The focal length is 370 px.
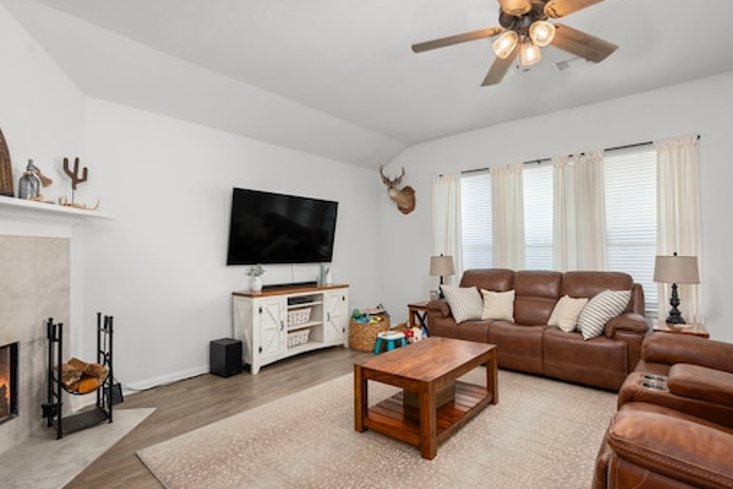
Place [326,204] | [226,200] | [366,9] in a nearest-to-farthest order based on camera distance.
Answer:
[366,9], [226,200], [326,204]

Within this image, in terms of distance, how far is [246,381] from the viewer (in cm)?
365

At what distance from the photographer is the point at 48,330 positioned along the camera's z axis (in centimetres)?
261

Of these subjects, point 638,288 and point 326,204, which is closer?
point 638,288

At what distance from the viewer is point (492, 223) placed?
4777 mm

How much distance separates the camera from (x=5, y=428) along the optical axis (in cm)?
242

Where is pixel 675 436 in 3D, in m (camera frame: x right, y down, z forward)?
(0.88, 0.54, 1.01)

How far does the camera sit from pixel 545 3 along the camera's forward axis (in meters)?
1.81

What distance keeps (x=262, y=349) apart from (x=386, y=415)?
181 cm

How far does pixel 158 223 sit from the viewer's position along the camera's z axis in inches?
143

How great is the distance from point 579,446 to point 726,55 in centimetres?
341

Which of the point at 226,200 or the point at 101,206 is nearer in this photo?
the point at 101,206

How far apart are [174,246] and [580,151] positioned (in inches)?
175

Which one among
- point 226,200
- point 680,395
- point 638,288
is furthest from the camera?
point 226,200

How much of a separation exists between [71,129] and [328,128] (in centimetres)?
248

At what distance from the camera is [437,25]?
2.58 meters

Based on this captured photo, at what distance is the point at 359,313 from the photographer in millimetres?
4984

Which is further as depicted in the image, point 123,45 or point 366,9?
point 123,45

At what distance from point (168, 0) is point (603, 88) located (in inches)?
152

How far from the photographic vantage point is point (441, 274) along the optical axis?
15.4ft

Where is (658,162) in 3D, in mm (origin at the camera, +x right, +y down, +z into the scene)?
(2959, -825, 3570)

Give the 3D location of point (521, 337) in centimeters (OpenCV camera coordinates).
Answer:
(151, 90, 351)

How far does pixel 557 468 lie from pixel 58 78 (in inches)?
170
